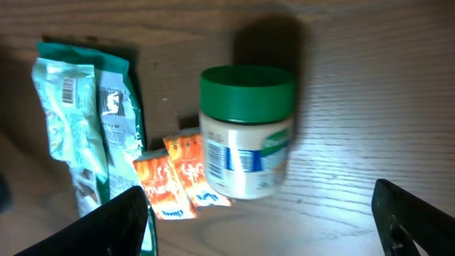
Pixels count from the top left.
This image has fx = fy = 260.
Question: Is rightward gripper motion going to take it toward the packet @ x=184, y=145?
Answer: no

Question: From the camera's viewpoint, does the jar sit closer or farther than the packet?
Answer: closer

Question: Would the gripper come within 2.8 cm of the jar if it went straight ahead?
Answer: yes

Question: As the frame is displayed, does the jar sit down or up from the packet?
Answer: up

